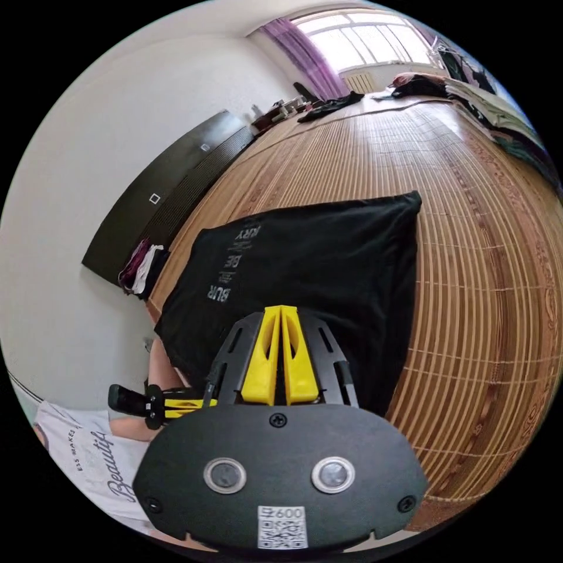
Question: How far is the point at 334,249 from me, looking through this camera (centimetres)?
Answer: Approximately 28.8 cm.

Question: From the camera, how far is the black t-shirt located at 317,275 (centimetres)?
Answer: Roughly 28.7 cm.

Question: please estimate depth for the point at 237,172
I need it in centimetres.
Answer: The point at 237,172 sits about 103.2 cm away.

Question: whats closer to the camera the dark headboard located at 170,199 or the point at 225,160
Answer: Pretty sure it's the dark headboard located at 170,199.

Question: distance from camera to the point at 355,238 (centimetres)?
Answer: It's about 27.0 cm away.

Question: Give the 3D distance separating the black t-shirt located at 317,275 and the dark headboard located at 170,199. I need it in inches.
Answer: Close to 74.8 in.

